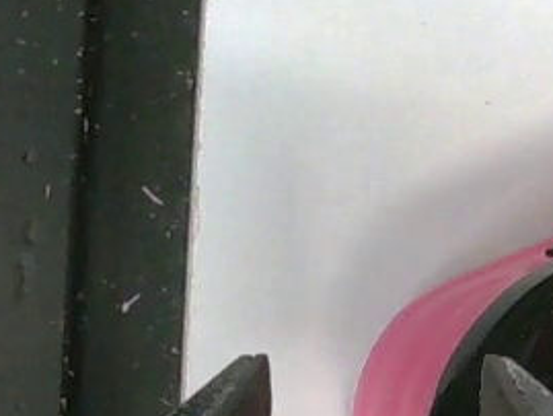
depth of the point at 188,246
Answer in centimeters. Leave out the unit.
31.1

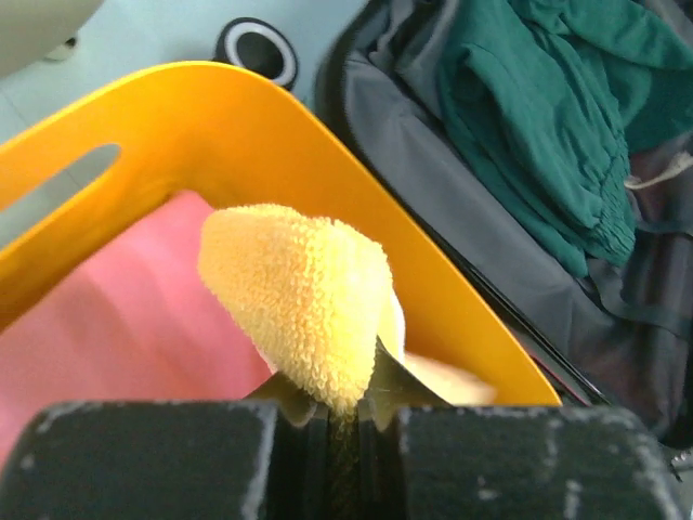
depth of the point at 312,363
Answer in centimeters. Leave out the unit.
8.6

